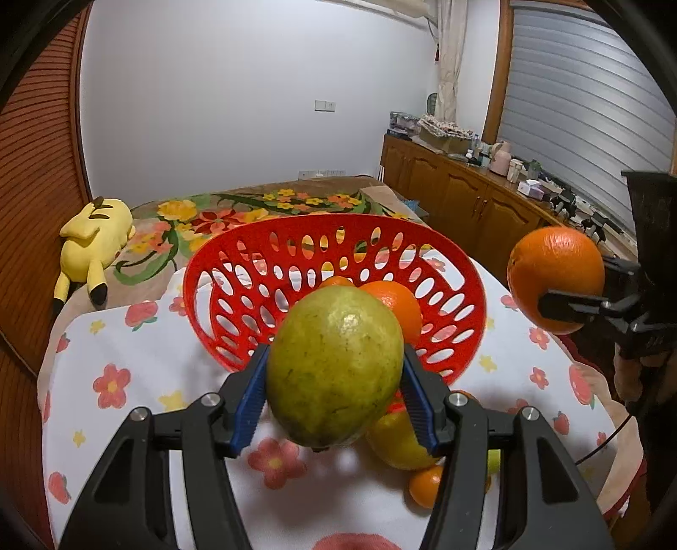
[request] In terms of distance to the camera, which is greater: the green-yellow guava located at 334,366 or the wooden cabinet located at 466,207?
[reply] The wooden cabinet.
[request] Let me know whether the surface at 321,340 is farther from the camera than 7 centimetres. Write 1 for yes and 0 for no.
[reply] 1
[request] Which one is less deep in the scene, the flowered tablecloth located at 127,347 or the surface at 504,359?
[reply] The flowered tablecloth located at 127,347.
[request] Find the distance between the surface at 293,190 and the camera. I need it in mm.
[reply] 1260 millimetres.
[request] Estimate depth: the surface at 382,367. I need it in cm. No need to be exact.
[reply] 9 centimetres.
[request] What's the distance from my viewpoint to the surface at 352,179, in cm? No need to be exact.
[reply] 141 centimetres.
